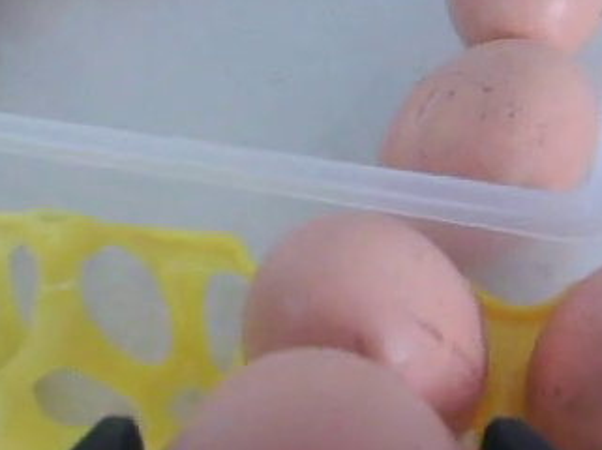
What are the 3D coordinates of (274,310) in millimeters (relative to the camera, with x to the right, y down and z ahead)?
(-4, 14, 151)

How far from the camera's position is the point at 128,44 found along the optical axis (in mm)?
289

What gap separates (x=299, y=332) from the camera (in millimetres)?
145

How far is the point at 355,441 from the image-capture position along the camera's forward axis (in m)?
0.095

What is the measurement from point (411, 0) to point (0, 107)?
12.8 centimetres

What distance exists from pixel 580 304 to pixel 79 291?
0.344 feet

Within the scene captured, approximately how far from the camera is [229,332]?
8.09 inches

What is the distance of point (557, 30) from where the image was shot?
0.704ft

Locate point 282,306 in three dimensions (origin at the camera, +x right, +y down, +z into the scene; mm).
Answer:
(-3, 13, 150)

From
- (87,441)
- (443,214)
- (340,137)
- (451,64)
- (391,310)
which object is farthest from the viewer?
(340,137)

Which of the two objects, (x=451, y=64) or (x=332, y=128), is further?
(x=332, y=128)

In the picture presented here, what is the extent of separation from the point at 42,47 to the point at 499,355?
7.54 inches

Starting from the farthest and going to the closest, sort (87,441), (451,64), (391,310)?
(451,64) → (391,310) → (87,441)

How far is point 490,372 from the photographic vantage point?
0.164 metres

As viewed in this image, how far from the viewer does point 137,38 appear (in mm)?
290

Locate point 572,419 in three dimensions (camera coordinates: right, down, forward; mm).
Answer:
(42, 30, 143)

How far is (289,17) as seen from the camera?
11.17 inches

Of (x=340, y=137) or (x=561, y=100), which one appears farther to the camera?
(x=340, y=137)

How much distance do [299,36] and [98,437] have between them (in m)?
0.191

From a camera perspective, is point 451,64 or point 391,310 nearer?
point 391,310

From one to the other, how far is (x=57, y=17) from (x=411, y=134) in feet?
0.497

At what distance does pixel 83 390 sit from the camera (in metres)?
0.192

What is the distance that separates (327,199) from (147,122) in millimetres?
112
